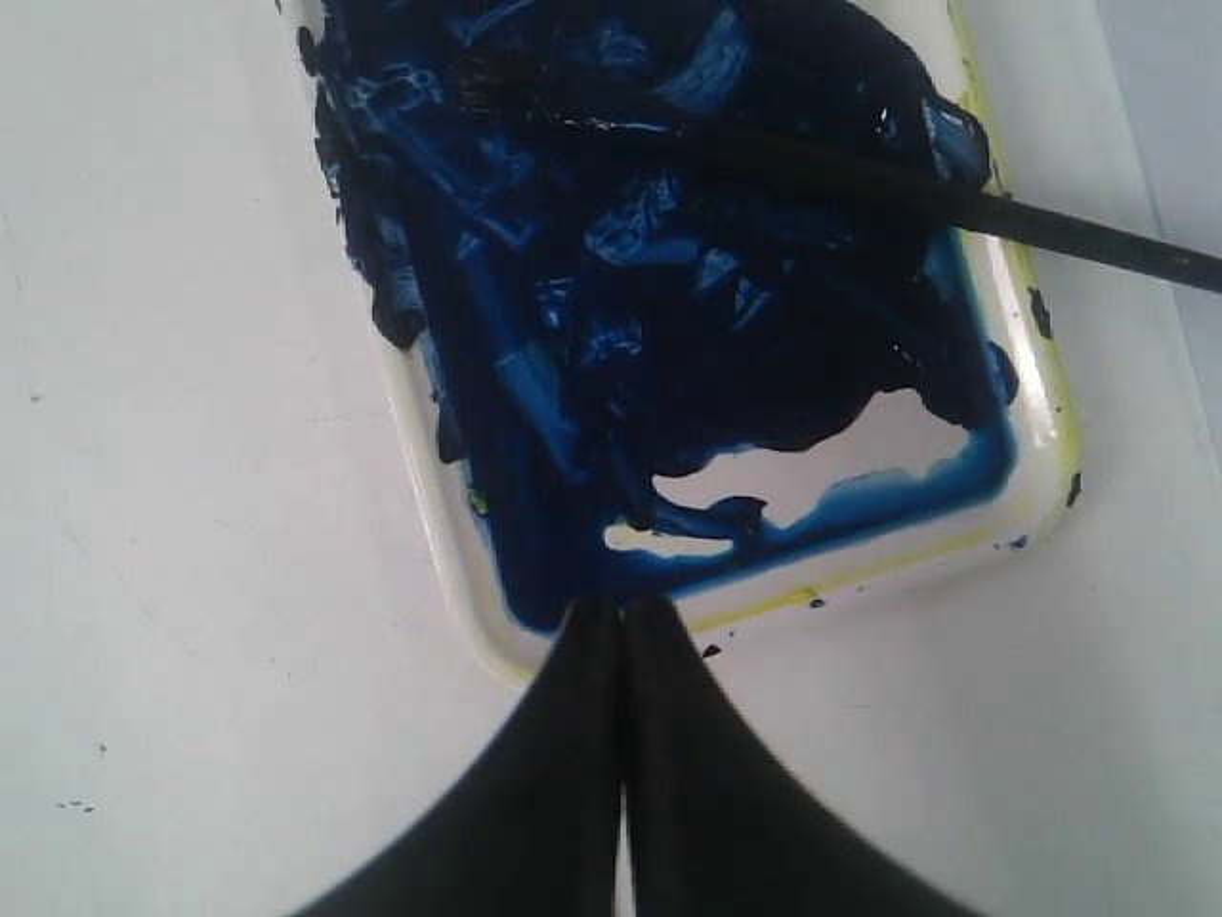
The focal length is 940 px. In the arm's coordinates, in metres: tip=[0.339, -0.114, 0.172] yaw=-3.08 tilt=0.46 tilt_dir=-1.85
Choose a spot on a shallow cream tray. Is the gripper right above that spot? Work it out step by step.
Shallow cream tray: pixel (443, 556)
Spot straight below the gripper: (526, 564)
Offset right in the image ≈ -0.024 m
Offset up in the image ≈ 0.002 m
Image right, in the arm's axes = (cos(yaw), sin(yaw)) = (cos(-3.08), sin(-3.08)) = (-0.998, -0.062)
Image up, in the arm's axes = (-sin(yaw), cos(yaw)) = (0.062, -0.998)
Move = offset right × image right + offset up × image up = -0.024 × (-0.998, -0.062) + 0.002 × (0.062, -0.998) = (0.024, -0.001) m
Goal = tip + move = (0.339, -0.114) + (0.024, -0.001) = (0.363, -0.115) m
Length of the move = √(0.024² + (-0.001)²) = 0.024 m
Lined up (within 0.02 m)? 0.024 ≥ 0.02, so no
